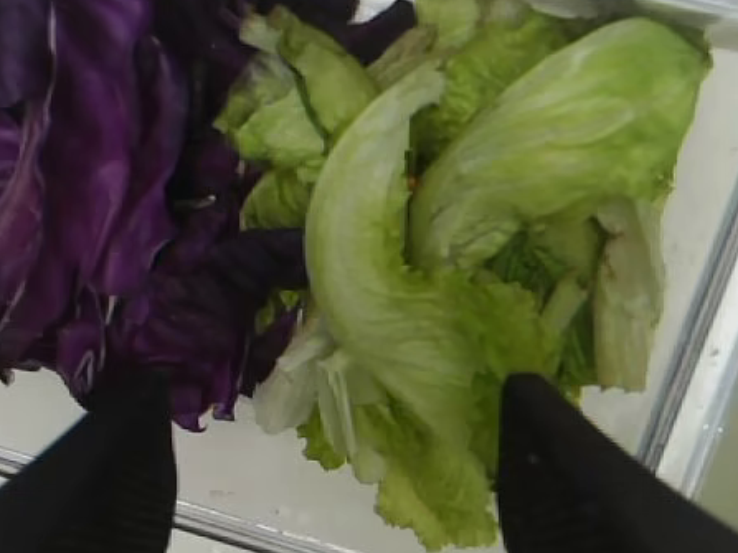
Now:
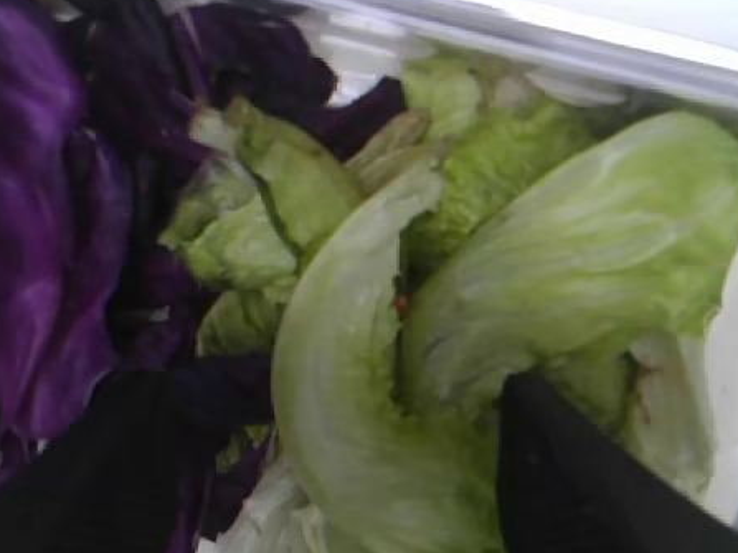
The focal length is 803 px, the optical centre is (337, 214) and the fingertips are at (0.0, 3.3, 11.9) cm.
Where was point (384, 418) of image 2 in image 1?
[395, 271]
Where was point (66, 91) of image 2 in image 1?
[138, 4]
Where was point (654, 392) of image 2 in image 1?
[618, 252]
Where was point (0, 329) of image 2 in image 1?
[82, 200]
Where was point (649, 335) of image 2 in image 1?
[613, 204]
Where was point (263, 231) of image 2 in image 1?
[297, 120]
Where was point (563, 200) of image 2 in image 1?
[543, 89]
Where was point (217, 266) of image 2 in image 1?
[259, 147]
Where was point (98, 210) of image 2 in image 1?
[160, 105]
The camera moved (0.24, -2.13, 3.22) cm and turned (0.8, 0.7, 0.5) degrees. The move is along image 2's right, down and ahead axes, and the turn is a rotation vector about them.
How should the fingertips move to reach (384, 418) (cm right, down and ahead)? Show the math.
In image 1: (395, 271)
Lens distortion: small
With the camera's turn undone = (395, 271) rotated by (-0.8, -0.7, -0.5) degrees = (386, 282)
Shift in y = 282 − 418 = -136 px
Pixels from centre = 282 − 214 = 68 px
Depth = (focal length × move down − pixels from centre × move ahead) / shift = (803 × (-2.13) − 68 × 3.22) / (-136) = (-1710.39 − 218.96) / (-136) = -1929.35 / (-136) = 14.2 cm
Right of the camera = (x − centre x) × depth / focal length = (384 − 337) × 14.2 / 803 = 0.8 cm
Down from the camera = (y − centre y) × depth / focal length = (418 − 214) × 14.2 / 803 = 3.6 cm
Offset = (right, down, depth) − fingertips = (0.8, 3.6, 14.2) − (0.0, 3.3, 11.9) = (0.8, 0.3, 2.3) cm
Between the fingers? no
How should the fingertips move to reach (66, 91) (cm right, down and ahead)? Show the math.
In image 1: (138, 4)
Lens distortion: small
With the camera's turn undone = (138, 4) rotated by (-0.8, -0.7, -0.5) degrees = (127, 17)
Shift in y = 17 − 91 = -74 px
Pixels from centre = 17 − 214 = -197 px
Depth = (focal length × move down − pixels from centre × move ahead) / shift = (803 × (-2.13) − (-197) × 3.22) / (-74) = (-1710.39 − (-634.34)) / (-74) = -1076.05 / (-74) = 14.5 cm
Right of the camera = (x − centre x) × depth / focal length = (66 − 337) × 14.5 / 803 = -4.9 cm
Down from the camera = (y − centre y) × depth / focal length = (91 − 214) × 14.5 / 803 = -2.2 cm
Offset = (right, down, depth) − fingertips = (-4.9, -2.2, 14.5) − (0.0, 3.3, 11.9) = (-4.9, -5.5, 2.6) cm
Between the fingers? no
